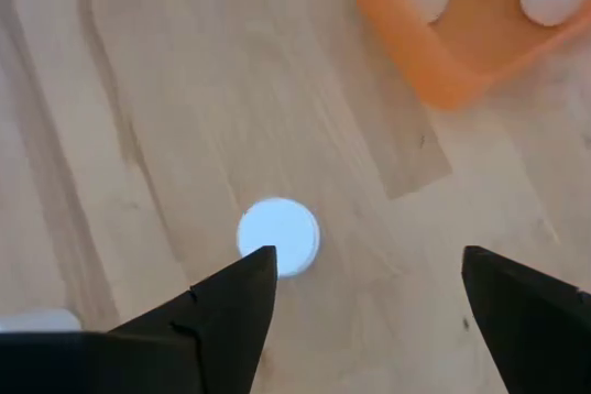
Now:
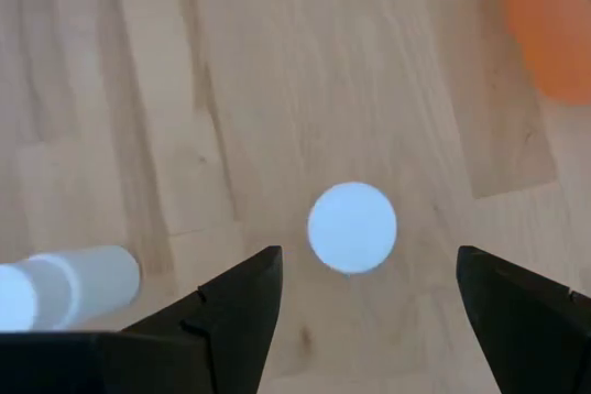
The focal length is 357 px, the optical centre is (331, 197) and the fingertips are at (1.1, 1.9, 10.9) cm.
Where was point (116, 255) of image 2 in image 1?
[56, 318]
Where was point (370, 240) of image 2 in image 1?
[292, 241]
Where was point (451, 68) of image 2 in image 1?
[348, 90]
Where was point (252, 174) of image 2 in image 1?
[186, 212]
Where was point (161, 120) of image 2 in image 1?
[89, 176]
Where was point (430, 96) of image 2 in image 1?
[335, 115]
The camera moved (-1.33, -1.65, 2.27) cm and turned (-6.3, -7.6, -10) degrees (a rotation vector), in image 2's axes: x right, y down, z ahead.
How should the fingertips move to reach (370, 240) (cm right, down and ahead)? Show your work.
Same point in image 1: (292, 241)
Lens distortion: small
Without the rotation = (292, 241) rotated by (6.3, 7.6, 10) degrees = (336, 198)
Disparity in y = 198 - 240 = -42 px
Pixels from centre = 198 - 197 = 1 px
Depth = (focal length * move down - pixels from centre * move ahead) / disparity = (357 * (-1.65) - 1 * 2.27) / (-42) = (-589.05 - 2.27) / (-42) = -591.32 / (-42) = 14.1 cm
Right of the camera = (x - centre x) * depth / focal length = (370 - 331) * 14.1 / 357 = 1.5 cm
Down from the camera = (y - centre y) * depth / focal length = (240 - 197) * 14.1 / 357 = 1.7 cm
From the fingertips = (right, down, depth) - fingertips = (1.5, 1.7, 14.1) - (1.1, 1.9, 10.9) = (0.4, -0.2, 3.2) cm
Between the fingers? no
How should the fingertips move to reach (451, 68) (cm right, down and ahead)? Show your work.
Same point in image 1: (348, 90)
Lens distortion: small
Without the rotation = (348, 90) rotated by (6.3, 7.6, 10) degrees = (421, 52)
Disparity in x = 421 - 451 = -30 px
Pixels from centre = 421 - 331 = 90 px
Depth = (focal length * move right - pixels from centre * move ahead) / disparity = (357 * (-1.33) - 90 * 2.27) / (-30) = (-474.81 - 204.3) / (-30) = -679.11 / (-30) = 22.6 cm
Right of the camera = (x - centre x) * depth / focal length = (451 - 331) * 22.6 / 357 = 7.6 cm
Down from the camera = (y - centre y) * depth / focal length = (68 - 197) * 22.6 / 357 = -8.2 cm
From the fingertips = (right, down, depth) - fingertips = (7.6, -8.2, 22.6) - (1.1, 1.9, 10.9) = (6.5, -10.1, 11.7) cm
Between the fingers? no
